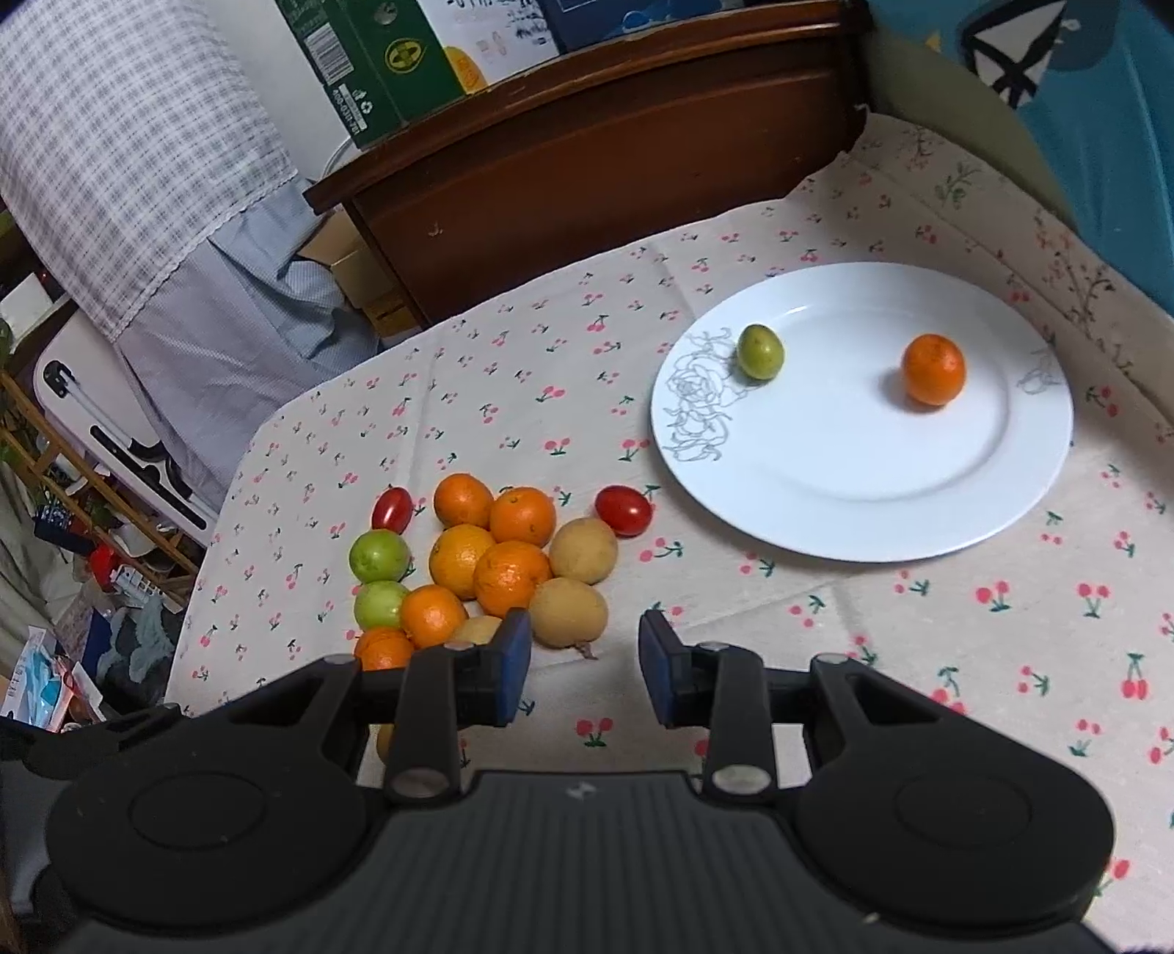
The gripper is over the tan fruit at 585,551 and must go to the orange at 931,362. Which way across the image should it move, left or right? right
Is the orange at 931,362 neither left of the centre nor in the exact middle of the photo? yes
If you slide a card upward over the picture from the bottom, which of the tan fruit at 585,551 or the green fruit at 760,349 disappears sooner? the tan fruit
